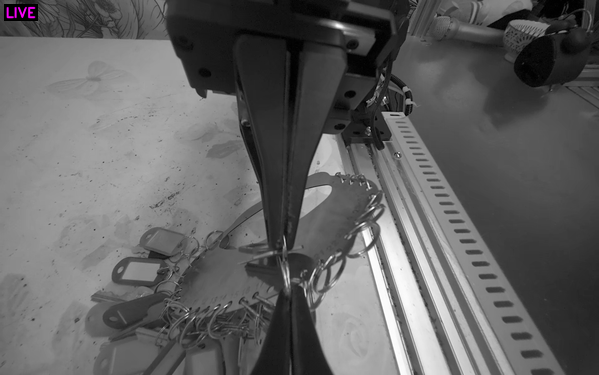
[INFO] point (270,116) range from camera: 8.1 cm
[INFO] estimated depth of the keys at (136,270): 18.5 cm
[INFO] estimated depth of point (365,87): 11.8 cm
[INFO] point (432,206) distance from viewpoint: 24.6 cm
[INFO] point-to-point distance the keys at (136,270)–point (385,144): 32.3 cm
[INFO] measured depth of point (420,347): 17.0 cm
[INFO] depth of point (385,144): 30.6 cm
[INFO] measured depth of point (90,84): 36.6 cm
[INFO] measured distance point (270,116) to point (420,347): 20.7 cm
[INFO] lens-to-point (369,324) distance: 17.6 cm
